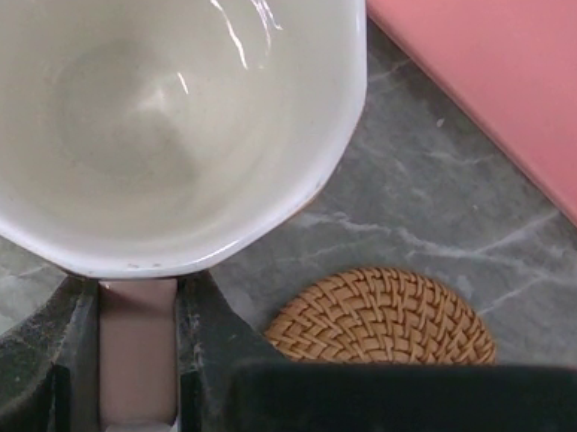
The depth at pixel <564, 24> is 26.9 cm.
The camera sees pixel <264, 431> at a depth of 3.3 cm.
From the lens, pixel <510, 233> is about 26.6 cm away.
From the lens, pixel <489, 294> is about 26.3 cm away.
